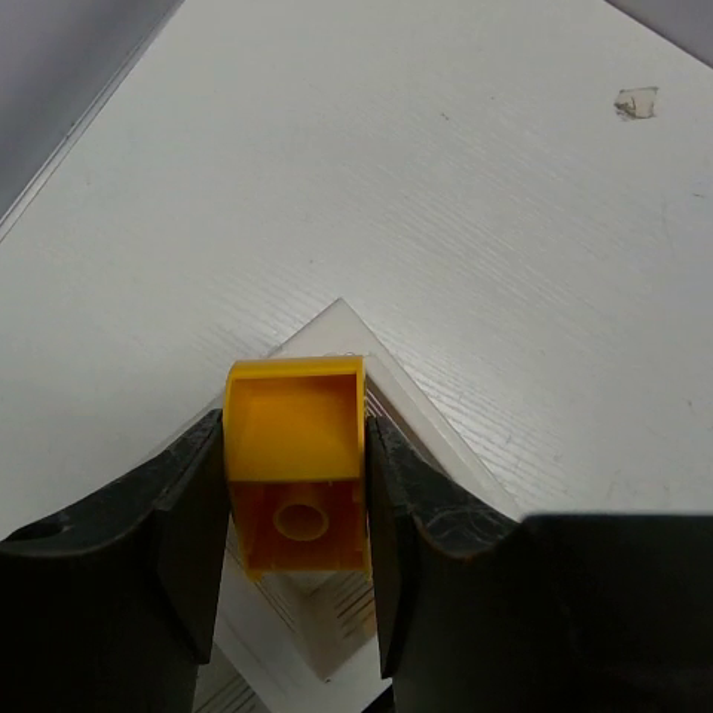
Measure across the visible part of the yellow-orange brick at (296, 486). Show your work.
True span ≈ 5.4 cm
Opposite edges: (292, 359), (299, 570)
Span in the image = sqrt((299 - 292)^2 + (570 - 359)^2) = 211 px
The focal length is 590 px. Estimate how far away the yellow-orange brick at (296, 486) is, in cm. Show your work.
Distance from the camera = focal length * true span / span in the image = 590 * 5.4 / 211 = 15.1 cm
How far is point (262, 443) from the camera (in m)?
0.14
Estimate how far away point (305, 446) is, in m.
0.13
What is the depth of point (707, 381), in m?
0.34
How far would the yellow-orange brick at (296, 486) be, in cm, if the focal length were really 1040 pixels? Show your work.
Distance from the camera = focal length * true span / span in the image = 1040 * 5.4 / 211 = 26.6 cm
